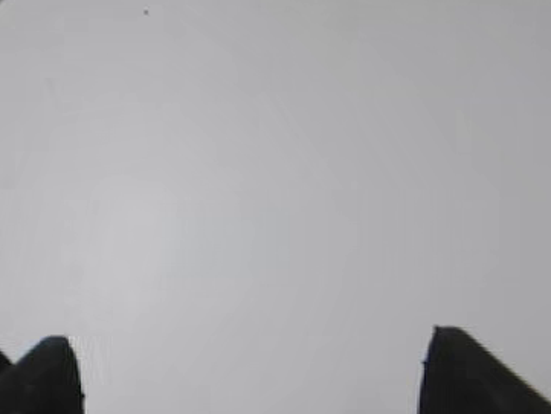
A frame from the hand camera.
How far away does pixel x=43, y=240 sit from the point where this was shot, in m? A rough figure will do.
0.34 m or so.
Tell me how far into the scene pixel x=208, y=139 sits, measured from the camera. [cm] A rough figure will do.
Approximately 36 cm.
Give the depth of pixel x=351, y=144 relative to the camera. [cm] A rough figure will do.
36 cm, roughly.
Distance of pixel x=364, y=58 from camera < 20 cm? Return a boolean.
false
